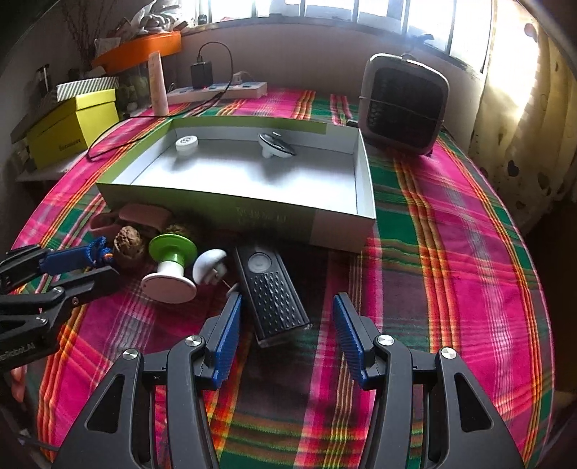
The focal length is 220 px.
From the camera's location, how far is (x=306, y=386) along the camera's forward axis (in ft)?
0.322

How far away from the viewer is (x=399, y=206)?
0.188 metres

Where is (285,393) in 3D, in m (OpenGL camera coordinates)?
(-0.001, -0.078, -0.096)

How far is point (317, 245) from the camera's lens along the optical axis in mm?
149

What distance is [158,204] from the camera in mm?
149

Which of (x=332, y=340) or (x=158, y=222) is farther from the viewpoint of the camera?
(x=158, y=222)

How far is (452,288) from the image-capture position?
5.28 inches

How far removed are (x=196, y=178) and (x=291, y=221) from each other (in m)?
0.122

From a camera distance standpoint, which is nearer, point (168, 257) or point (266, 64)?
point (168, 257)

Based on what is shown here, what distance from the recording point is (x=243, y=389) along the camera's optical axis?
0.314 feet

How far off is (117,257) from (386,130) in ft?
1.048

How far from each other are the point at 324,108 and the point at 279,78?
259 millimetres

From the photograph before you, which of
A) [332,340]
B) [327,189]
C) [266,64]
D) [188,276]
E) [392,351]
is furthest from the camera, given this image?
[266,64]

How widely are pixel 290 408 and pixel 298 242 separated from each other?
0.346 ft

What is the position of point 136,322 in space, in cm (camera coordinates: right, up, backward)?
(-9.7, -5.2, -11.2)

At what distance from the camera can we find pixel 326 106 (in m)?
0.370

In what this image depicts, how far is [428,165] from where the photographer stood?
25.1 centimetres

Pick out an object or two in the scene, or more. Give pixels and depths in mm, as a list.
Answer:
- black remote [272,292]: 109 mm
